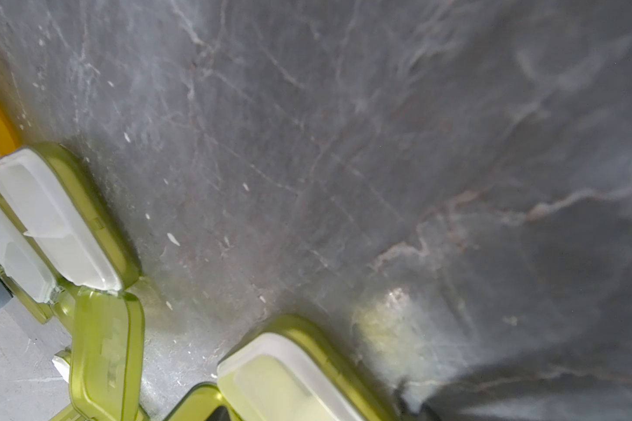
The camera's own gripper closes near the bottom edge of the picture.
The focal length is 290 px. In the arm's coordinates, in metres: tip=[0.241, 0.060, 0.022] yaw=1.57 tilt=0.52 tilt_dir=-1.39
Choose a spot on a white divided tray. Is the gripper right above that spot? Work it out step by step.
White divided tray: pixel (308, 416)
Going straight down, the gripper lands at: (330, 417)
Gap right in the image ~ -0.008 m
Gap up in the image ~ -0.006 m
Image right, in the arm's axes = (cos(yaw), sin(yaw)) = (cos(1.57), sin(1.57)) = (0.001, 1.000)
Image up, in the arm's axes = (-sin(yaw), cos(yaw)) = (-1.000, 0.001)
Move = gap right * image right + gap up * image up = -0.008 * (0.001, 1.000) + (-0.006) * (-1.000, 0.001) = (0.006, -0.008) m
Target = tip + move = (0.241, 0.060) + (0.006, -0.008) = (0.247, 0.052) m
Distance to move = sqrt(0.006**2 + (-0.008)**2) = 0.010 m
Lined up (within 0.02 m)? 0.010 < 0.02, so yes
